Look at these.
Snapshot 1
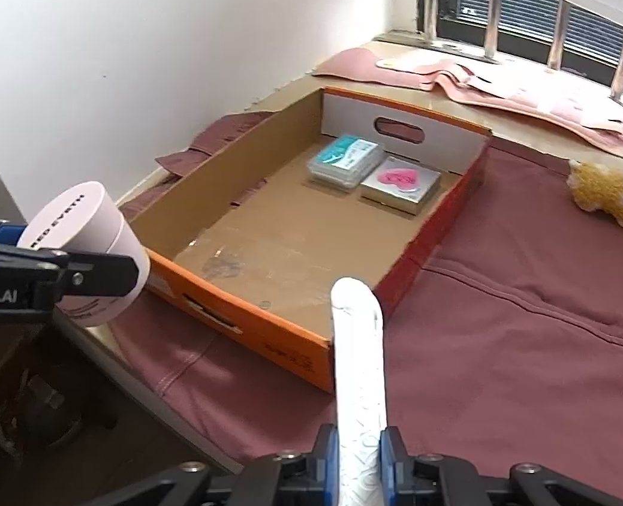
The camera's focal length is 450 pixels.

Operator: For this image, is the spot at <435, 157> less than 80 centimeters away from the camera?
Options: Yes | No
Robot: Yes
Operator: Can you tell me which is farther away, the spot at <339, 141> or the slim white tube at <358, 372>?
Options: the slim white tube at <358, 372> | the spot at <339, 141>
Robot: the spot at <339, 141>
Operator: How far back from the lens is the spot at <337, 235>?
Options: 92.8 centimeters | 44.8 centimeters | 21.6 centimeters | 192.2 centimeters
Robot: 44.8 centimeters
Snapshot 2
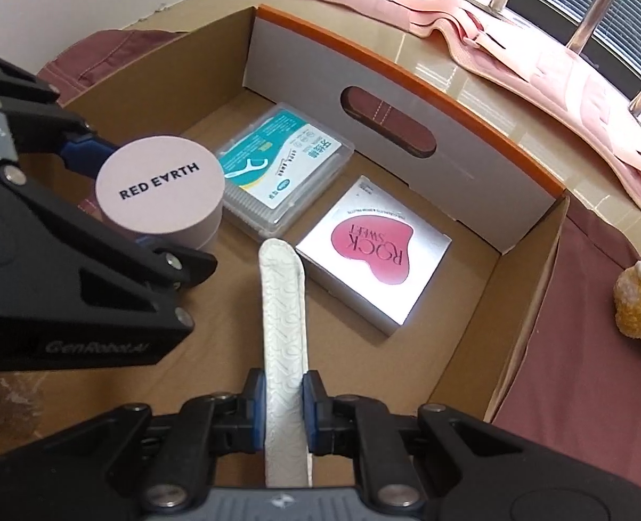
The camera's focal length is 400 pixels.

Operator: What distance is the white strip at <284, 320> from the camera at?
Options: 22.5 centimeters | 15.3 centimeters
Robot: 15.3 centimeters
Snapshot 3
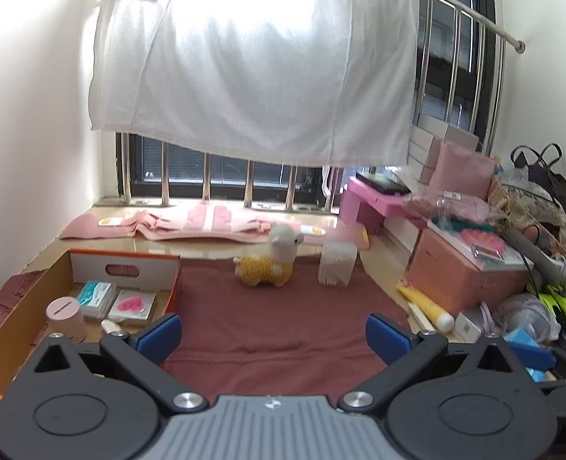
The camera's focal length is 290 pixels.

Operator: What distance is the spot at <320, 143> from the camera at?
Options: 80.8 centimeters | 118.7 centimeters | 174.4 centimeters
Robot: 80.8 centimeters
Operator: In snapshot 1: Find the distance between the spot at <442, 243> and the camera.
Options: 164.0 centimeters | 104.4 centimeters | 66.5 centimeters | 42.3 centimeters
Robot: 42.3 centimeters
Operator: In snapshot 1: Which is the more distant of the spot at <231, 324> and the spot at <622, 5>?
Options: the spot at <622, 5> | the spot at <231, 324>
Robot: the spot at <622, 5>
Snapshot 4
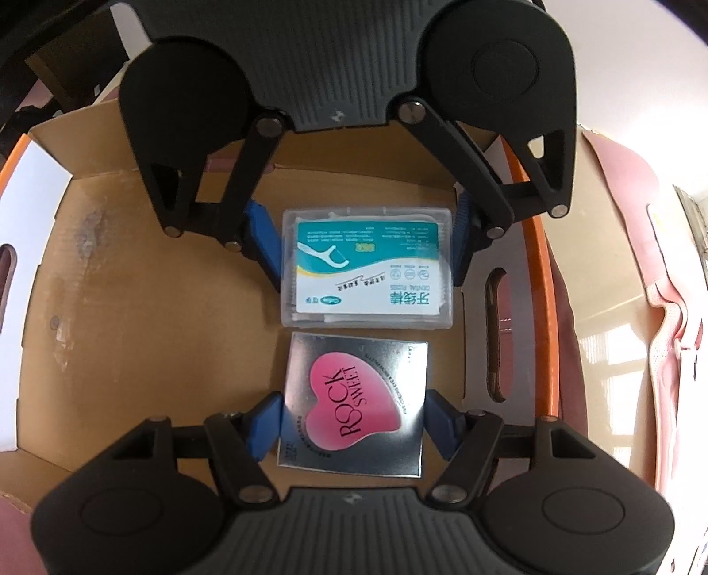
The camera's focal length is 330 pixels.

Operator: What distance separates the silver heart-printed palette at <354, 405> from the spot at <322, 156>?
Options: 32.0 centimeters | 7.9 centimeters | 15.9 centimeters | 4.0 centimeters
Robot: 15.9 centimeters
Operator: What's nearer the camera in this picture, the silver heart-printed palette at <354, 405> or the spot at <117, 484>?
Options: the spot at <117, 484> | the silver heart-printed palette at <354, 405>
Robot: the spot at <117, 484>
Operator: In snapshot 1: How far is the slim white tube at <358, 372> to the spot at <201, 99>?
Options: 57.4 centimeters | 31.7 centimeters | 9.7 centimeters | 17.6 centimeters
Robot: 57.4 centimeters
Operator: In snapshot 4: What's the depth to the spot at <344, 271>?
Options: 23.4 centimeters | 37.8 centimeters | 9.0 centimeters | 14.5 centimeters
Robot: 14.5 centimeters
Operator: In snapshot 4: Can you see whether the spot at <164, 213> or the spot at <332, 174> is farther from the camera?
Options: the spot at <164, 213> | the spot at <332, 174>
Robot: the spot at <332, 174>
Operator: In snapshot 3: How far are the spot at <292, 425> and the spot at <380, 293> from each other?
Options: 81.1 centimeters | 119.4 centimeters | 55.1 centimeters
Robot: 55.1 centimeters
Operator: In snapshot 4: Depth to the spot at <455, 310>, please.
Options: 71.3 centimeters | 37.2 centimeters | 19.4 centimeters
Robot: 19.4 centimeters
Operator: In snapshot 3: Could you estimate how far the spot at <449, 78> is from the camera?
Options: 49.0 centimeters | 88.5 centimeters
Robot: 88.5 centimeters
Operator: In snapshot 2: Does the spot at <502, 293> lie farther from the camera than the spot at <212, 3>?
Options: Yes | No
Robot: No
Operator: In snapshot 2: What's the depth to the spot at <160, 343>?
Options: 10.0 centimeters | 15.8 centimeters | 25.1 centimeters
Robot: 10.0 centimeters
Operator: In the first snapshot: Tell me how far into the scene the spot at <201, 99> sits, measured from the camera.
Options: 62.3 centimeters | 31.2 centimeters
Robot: 62.3 centimeters
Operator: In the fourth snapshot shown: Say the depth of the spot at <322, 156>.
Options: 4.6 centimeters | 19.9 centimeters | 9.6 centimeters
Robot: 19.9 centimeters
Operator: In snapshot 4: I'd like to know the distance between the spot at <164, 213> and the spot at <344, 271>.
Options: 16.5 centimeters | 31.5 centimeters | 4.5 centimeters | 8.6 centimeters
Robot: 8.6 centimeters
